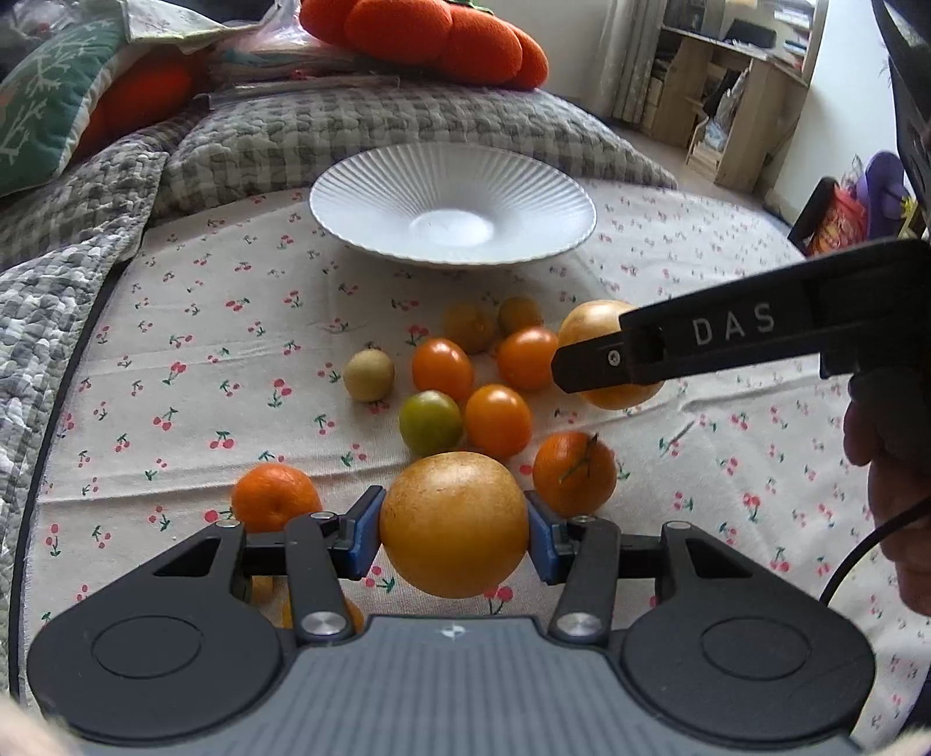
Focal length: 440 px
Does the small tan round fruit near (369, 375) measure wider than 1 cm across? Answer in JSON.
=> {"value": true}
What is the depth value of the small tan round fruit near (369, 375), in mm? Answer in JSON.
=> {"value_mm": 213}
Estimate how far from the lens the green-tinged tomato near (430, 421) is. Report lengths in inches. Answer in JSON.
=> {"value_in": 7.6}
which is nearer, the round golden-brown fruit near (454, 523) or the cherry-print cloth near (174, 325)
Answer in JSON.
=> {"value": "round golden-brown fruit"}
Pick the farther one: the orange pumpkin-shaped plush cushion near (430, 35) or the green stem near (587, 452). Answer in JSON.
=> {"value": "orange pumpkin-shaped plush cushion"}
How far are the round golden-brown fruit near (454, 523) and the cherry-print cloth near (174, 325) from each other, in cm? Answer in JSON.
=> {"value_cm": 24.5}
